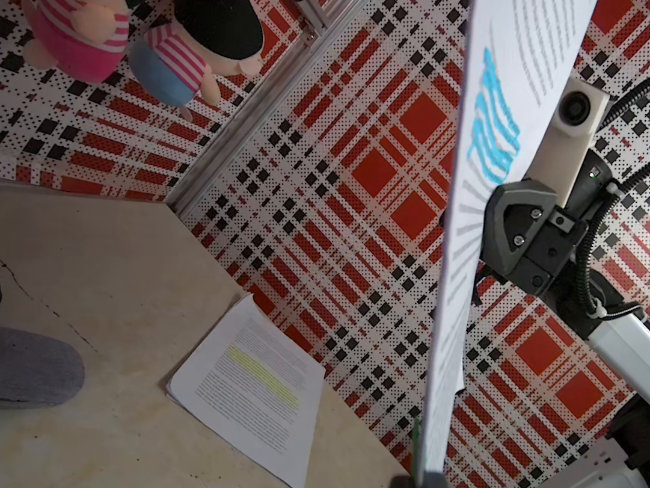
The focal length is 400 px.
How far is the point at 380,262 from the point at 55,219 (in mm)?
516

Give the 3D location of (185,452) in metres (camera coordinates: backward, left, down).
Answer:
(-0.485, 0.148, 0.219)

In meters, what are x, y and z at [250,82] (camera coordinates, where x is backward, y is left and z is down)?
(-0.857, 0.132, -0.291)

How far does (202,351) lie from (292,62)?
55.0 cm

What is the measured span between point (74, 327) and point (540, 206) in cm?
51.0

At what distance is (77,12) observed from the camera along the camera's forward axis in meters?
0.45

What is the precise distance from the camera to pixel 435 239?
802mm

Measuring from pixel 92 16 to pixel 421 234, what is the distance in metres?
0.57

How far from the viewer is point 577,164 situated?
10.67 inches

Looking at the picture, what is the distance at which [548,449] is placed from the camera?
72.6cm

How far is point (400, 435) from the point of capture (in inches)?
32.47

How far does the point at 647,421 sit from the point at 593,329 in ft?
0.51

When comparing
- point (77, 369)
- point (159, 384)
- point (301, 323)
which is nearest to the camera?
point (77, 369)

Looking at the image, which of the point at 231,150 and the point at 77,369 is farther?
the point at 231,150

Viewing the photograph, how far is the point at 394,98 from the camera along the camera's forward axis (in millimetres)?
821

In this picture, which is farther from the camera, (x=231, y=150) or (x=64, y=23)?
(x=231, y=150)

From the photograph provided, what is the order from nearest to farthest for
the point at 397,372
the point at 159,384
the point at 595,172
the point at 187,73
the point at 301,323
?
the point at 595,172 < the point at 159,384 < the point at 187,73 < the point at 397,372 < the point at 301,323

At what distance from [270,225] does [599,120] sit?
0.73 m

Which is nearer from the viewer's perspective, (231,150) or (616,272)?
(616,272)

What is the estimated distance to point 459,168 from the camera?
0.254ft

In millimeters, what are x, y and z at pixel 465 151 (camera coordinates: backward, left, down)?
(-82, -30, -18)

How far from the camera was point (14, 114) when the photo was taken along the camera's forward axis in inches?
25.01

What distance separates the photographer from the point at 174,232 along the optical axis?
83.8cm
